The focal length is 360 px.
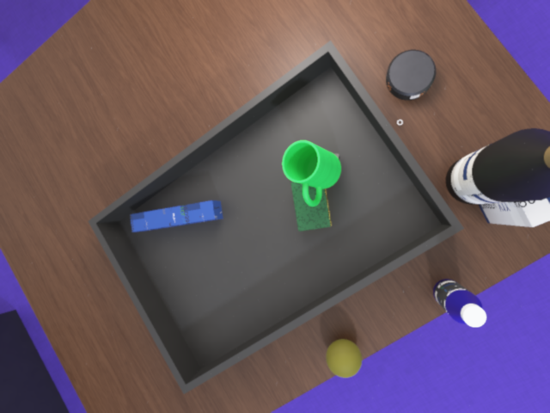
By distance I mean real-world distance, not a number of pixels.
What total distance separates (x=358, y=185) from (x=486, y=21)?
0.94 meters

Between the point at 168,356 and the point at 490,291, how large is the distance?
3.430ft

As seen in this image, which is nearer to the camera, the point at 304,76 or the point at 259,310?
the point at 304,76

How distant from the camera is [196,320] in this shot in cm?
77.5

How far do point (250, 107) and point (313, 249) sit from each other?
0.30 m

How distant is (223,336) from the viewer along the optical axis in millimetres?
761

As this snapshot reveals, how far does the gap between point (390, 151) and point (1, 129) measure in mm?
930

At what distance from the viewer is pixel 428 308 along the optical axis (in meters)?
0.68

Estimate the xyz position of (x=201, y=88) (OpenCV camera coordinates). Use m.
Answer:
(-0.159, -0.256, 0.782)

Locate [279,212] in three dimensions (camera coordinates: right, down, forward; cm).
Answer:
(1.0, 1.1, 73.8)

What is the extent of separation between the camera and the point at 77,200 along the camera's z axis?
846mm

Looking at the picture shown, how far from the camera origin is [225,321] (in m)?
0.76

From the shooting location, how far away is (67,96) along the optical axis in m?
0.86

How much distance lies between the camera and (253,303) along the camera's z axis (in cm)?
74.7

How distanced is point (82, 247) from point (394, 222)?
0.70m

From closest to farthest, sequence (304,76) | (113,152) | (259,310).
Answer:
(304,76) → (259,310) → (113,152)

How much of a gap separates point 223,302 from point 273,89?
443mm

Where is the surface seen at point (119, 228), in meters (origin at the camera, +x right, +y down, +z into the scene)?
(-0.349, 0.049, 0.811)

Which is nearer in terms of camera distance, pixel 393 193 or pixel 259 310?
pixel 393 193

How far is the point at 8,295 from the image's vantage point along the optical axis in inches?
63.83

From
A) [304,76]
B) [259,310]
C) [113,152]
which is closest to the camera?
[304,76]

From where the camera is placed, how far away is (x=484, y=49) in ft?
2.17

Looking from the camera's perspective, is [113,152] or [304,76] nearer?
[304,76]
